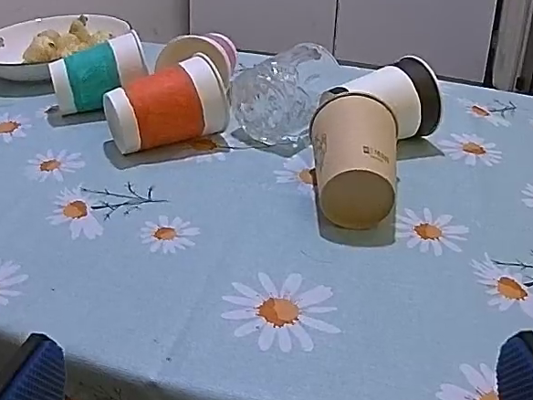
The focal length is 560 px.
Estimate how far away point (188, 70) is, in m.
0.460
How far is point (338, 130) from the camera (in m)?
0.397
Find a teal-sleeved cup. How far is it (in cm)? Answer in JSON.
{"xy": [113, 62], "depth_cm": 50.8}
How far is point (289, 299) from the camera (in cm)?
32.5
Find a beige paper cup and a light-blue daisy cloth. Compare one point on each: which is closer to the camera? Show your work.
Beige paper cup: pixel (352, 132), depth ≈ 38.7 cm
Light-blue daisy cloth: pixel (281, 388), depth ≈ 26.8 cm
Depths: 26.8 < 38.7
Answer: light-blue daisy cloth
